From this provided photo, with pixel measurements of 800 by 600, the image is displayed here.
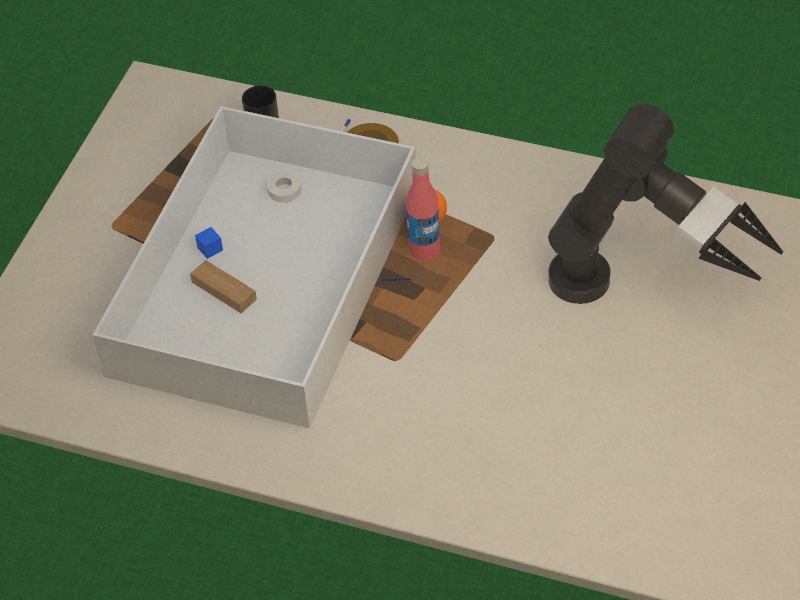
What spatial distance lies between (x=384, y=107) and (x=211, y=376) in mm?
1964

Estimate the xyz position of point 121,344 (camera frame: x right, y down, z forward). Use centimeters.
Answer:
(-49.0, 7.8, 340.3)

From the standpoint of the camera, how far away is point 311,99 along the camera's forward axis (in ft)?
12.945

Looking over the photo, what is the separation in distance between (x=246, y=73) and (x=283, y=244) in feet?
5.679

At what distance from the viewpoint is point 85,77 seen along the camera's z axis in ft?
17.536

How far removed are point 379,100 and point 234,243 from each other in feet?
5.314

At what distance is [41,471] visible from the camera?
4488 mm

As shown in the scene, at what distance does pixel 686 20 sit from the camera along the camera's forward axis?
5.383 meters

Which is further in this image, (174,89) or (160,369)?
(174,89)

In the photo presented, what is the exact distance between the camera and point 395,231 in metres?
3.672

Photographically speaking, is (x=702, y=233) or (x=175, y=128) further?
(x=175, y=128)

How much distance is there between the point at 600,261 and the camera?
358.2 cm

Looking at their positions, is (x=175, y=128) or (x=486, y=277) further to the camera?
(x=175, y=128)

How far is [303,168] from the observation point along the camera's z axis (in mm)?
3814

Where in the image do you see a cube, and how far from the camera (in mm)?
(209, 242), 3650 mm

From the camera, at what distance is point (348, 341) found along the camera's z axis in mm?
3524

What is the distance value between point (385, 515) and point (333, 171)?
811 mm

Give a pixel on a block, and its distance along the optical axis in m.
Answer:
[223, 286], 3.589 m

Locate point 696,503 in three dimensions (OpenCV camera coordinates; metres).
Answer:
(0.501, 0.344, 3.269)
